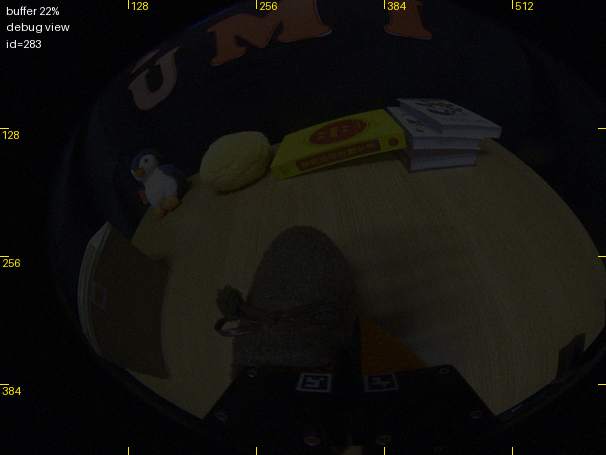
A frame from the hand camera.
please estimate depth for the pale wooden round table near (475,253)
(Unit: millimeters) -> Its depth is about 191 mm.
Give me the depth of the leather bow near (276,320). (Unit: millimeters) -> Approximately 111 mm.
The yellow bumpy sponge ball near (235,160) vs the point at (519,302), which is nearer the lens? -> the point at (519,302)
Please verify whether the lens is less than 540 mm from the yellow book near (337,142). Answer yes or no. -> Yes
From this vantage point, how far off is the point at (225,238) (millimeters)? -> About 346 mm.
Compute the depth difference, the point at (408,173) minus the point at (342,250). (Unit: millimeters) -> Roughly 59 mm.
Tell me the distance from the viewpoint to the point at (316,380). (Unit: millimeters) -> Its depth is about 62 mm.
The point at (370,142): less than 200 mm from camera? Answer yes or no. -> No
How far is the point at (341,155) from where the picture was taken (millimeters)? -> Depth: 356 mm.
